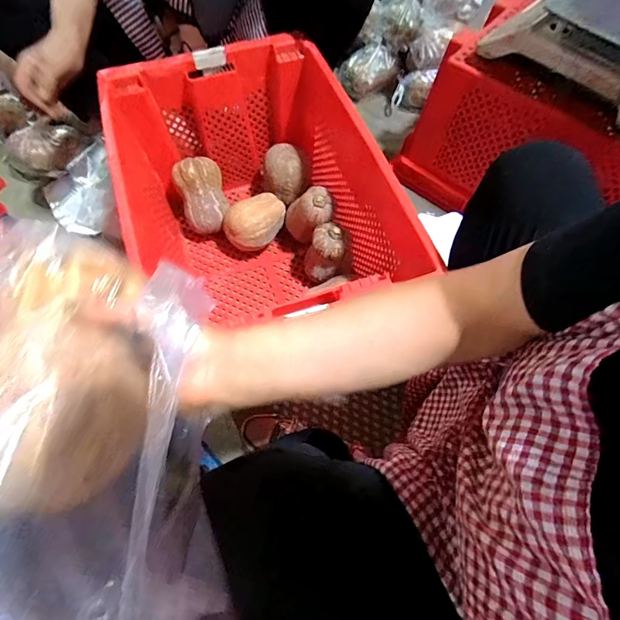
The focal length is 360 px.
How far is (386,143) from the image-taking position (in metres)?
1.018

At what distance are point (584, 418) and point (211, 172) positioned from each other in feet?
2.721

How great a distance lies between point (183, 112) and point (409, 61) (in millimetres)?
695

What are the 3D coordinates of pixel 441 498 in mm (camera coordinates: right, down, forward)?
(126, 180, 345)

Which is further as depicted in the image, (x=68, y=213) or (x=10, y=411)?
(x=68, y=213)

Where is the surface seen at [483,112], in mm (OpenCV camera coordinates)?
(357, -407, 744)

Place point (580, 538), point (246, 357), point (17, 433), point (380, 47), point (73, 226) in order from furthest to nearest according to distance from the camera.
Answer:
point (380, 47) → point (73, 226) → point (246, 357) → point (580, 538) → point (17, 433)

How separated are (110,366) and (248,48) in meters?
0.744

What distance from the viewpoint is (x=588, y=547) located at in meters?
0.176

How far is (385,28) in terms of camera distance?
1.042 metres

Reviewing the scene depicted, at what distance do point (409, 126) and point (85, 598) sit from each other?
1282 millimetres

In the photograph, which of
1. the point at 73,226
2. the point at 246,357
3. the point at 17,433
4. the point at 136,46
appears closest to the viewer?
the point at 17,433

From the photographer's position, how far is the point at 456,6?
0.988 meters

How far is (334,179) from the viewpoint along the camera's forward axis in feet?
2.680

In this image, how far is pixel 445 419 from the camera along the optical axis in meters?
0.458

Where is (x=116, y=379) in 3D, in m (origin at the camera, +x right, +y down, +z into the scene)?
(-0.121, 0.044, 0.226)

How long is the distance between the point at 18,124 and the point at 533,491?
1264 mm

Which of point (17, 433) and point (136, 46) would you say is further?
point (136, 46)

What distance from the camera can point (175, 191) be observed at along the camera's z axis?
2.978 feet

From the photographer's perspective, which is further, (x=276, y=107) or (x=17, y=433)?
(x=276, y=107)

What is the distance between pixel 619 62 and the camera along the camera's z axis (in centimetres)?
56.8

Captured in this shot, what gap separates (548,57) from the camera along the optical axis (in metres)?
0.626

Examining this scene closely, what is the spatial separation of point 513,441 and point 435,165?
2.676ft
